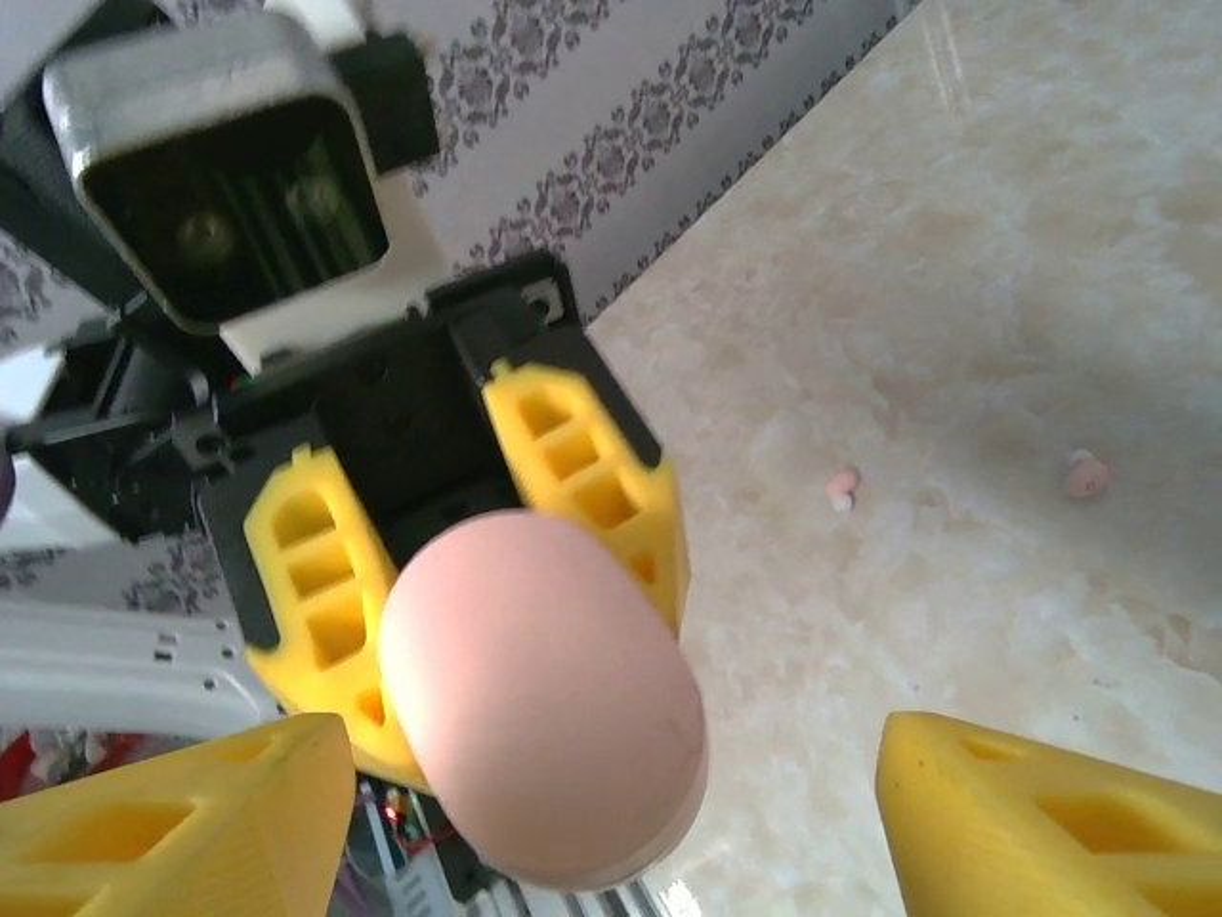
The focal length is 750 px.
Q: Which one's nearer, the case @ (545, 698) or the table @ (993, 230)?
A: case
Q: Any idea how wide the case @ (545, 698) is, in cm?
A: 4.0
